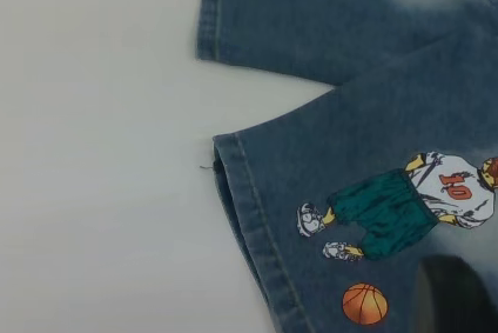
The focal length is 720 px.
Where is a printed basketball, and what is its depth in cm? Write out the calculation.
Position in the image: (364, 304)
Endpoints: (343, 304), (387, 304)
Apparent size = 387 - 343 = 44 px
Actual size ~ 2.7 cm
Distance = focal length * actual size / apparent size = 720 * 2.7 / 44 = 44.2 cm
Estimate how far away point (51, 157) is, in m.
0.501
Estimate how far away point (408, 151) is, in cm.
52.4
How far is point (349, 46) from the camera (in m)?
0.584
